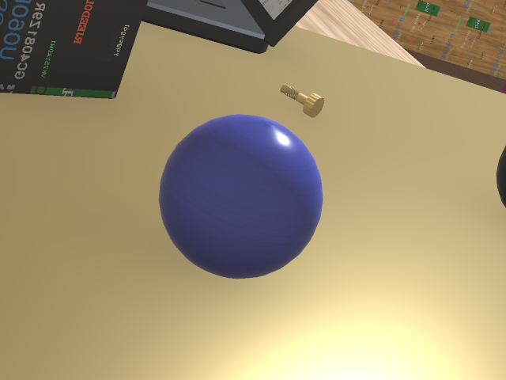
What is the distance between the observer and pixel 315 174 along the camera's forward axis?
405mm

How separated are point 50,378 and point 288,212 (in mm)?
104

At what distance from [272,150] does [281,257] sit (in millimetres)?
37

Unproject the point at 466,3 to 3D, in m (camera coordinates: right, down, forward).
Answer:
(0.704, -0.613, 3.953)

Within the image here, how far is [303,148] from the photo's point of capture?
40.7cm

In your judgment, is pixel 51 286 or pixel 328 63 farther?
pixel 328 63

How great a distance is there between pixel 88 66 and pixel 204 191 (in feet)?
0.517

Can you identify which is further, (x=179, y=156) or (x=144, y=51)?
(x=144, y=51)

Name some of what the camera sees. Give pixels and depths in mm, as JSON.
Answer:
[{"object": "ball", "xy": [240, 196], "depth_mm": 387}]

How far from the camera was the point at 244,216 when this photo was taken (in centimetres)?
38.8

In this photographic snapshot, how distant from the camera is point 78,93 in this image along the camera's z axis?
531 millimetres

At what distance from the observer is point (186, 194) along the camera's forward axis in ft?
1.292

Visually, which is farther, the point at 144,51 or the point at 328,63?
the point at 328,63

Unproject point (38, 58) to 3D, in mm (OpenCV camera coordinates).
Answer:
(-91, -56, 507)

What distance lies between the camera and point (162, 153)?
508 millimetres

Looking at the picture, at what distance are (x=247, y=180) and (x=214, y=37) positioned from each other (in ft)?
1.043

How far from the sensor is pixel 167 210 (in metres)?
0.403

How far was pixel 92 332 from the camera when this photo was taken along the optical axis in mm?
356
